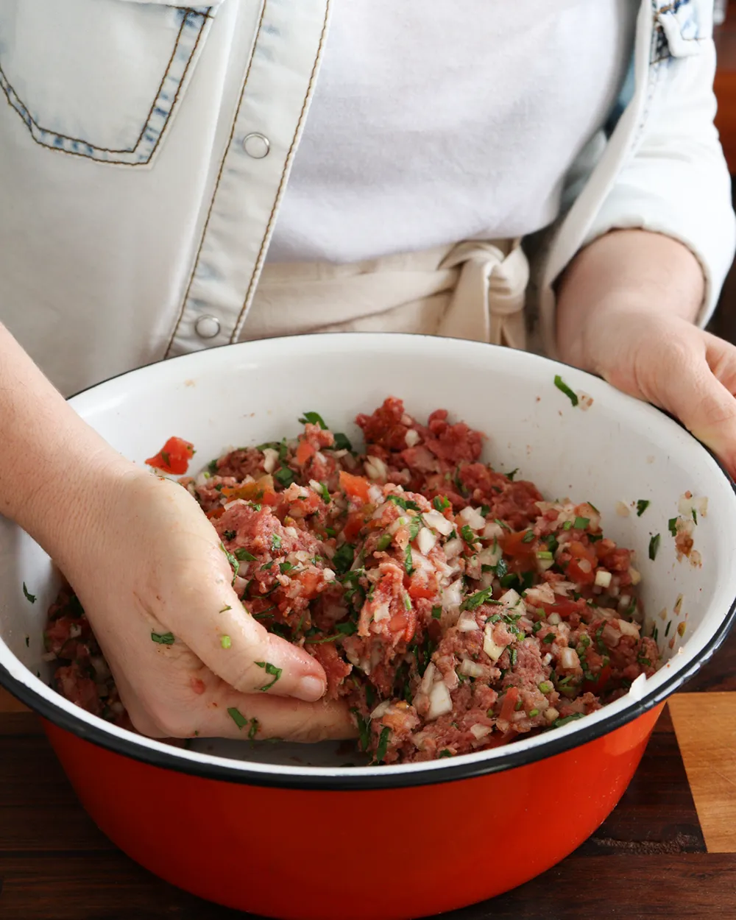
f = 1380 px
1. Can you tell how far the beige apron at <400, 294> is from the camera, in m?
The camera is 0.778 metres from the beige apron at <400, 294>.
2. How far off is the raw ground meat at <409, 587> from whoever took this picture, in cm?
Maybe 62.5 centimetres.
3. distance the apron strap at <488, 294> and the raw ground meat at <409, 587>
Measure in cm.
Around 22.5 centimetres.
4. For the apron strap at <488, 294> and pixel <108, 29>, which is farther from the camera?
Farther: the apron strap at <488, 294>
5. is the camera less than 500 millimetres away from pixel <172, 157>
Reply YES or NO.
NO
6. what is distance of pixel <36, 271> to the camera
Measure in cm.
Maybe 71.4 centimetres.
